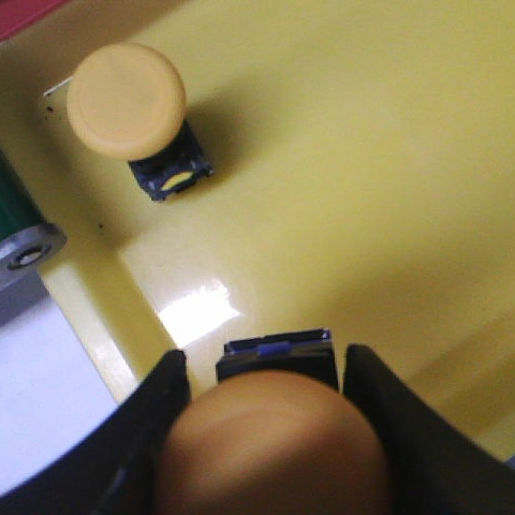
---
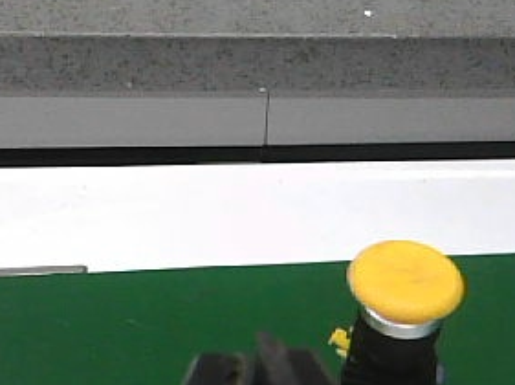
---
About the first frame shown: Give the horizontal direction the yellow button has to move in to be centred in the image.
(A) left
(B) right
B
